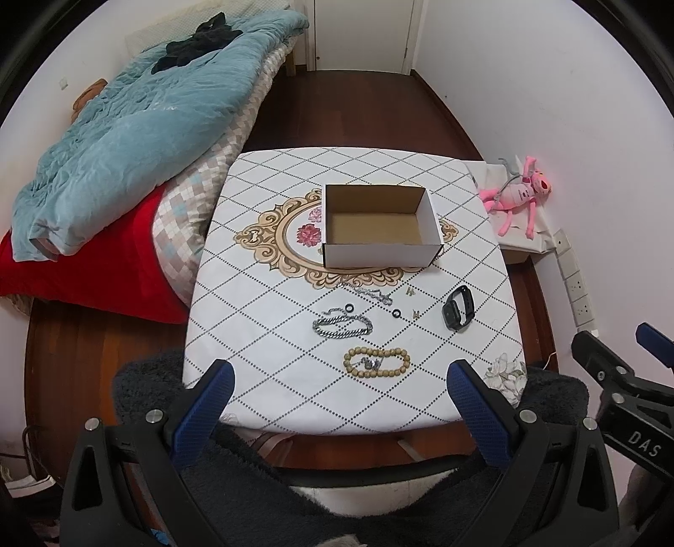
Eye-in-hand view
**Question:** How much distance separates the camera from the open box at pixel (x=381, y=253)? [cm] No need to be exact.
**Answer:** 37

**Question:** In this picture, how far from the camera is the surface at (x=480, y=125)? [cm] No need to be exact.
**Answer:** 103

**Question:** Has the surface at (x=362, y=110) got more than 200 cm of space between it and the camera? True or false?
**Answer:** false

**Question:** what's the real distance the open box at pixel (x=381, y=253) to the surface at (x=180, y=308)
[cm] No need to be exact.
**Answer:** 46

